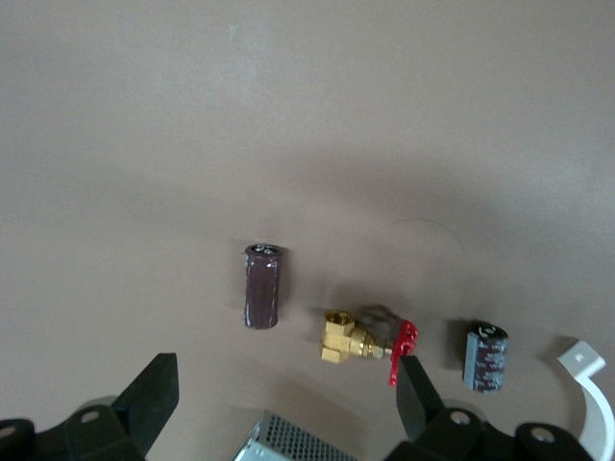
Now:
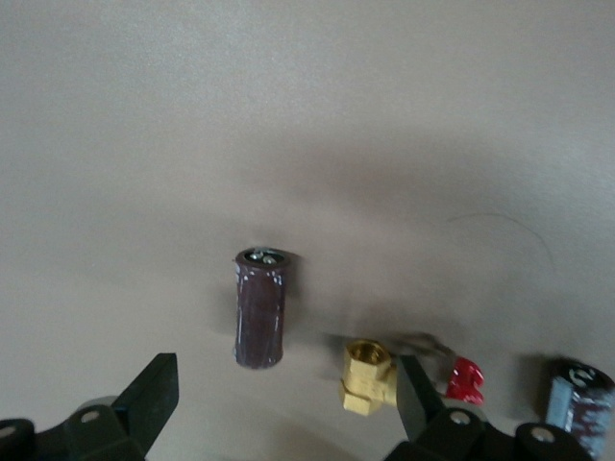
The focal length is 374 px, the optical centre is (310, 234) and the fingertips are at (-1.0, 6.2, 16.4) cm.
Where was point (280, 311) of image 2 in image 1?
[276, 290]
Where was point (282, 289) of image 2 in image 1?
[277, 272]
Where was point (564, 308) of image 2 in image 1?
[475, 285]
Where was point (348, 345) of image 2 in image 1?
[324, 313]
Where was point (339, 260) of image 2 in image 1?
[318, 252]
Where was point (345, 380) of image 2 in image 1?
[322, 338]
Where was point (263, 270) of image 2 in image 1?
[264, 257]
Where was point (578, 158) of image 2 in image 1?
[483, 181]
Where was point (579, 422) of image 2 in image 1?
[483, 361]
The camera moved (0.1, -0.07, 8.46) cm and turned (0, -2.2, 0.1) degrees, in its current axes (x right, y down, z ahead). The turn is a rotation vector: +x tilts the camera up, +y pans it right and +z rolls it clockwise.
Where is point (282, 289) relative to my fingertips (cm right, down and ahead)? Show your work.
Match in image 1: (277, 272)
Lens distortion: small
With the camera's turn undone = (277, 272) rotated by (0, 2.2, -0.1) degrees = (291, 272)
Shift in y = 272 − 289 = -17 px
Pixels from centre = 272 − 234 = 38 px
Depth = (focal length × move down − pixels from centre × move ahead) ÷ shift = (374 × (-0.07) − 38 × 8.46) ÷ (-17) = (-26.18 − 321.48) ÷ (-17) = -347.66 ÷ (-17) = 20.5 cm
Right of the camera = (x − centre x) × depth ÷ focal length = (282 − 310) × 20.5 ÷ 374 = -1.5 cm
Down from the camera = (y − centre y) × depth ÷ focal length = (289 − 234) × 20.5 ÷ 374 = 3.0 cm
Offset = (right, down, depth) − fingertips = (-1.5, 3.0, 20.5) − (-1.0, 6.2, 16.4) = (-0.5, -3.2, 4.1) cm
Between the fingers? no
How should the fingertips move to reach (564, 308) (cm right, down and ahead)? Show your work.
Match in image 1: (475, 285)
Lens distortion: small
With the camera's turn undone = (475, 285) rotated by (0, 2.2, -0.1) degrees = (493, 286)
Shift in x = 493 − 564 = -71 px
Pixels from centre = 493 − 310 = 183 px
Depth = (focal length × move right − pixels from centre × move ahead) ÷ shift = (374 × 0.1 − 183 × 8.46) ÷ (-71) = (37.4 − 1548.18) ÷ (-71) = -1510.78 ÷ (-71) = 21.3 cm
Right of the camera ≈ 14.7 cm
Down from the camera ≈ 4.3 cm
Offset = (right, down, depth) − fingertips = (14.7, 4.3, 21.3) − (-1.0, 6.2, 16.4) = (15.7, -1.9, 4.9) cm
Between the fingers? no
